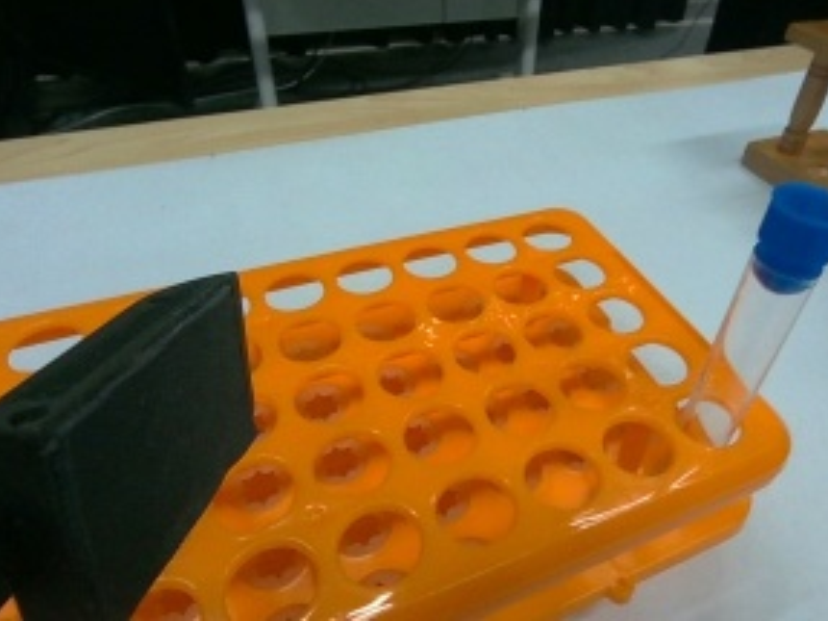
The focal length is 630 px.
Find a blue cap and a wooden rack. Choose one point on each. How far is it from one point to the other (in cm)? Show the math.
Blue cap: at (812, 215), depth ≈ 12.2 cm
Wooden rack: at (809, 154), depth ≈ 36.9 cm
Offset across the image ≈ 13.7 cm
Depth offset = 36.9 - 12.2 = 24.7 cm
Distance = √(offset across the image² + depth offset²) = √(13.7² + 24.7²) = 28.2 cm
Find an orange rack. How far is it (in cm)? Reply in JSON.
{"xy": [471, 478], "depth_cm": 14.9}
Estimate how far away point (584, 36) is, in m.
2.468
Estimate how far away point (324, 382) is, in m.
0.171
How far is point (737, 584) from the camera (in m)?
0.182
